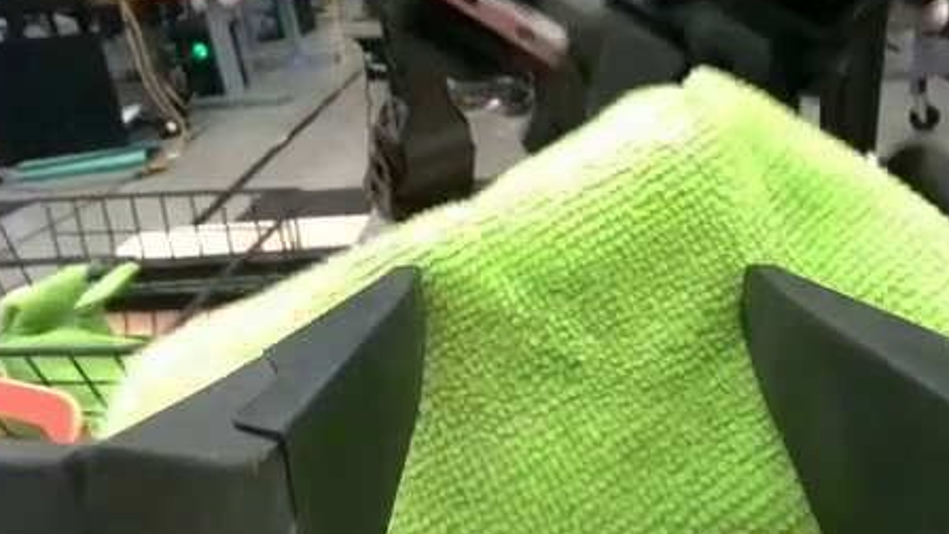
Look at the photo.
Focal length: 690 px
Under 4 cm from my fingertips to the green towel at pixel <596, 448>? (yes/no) Yes
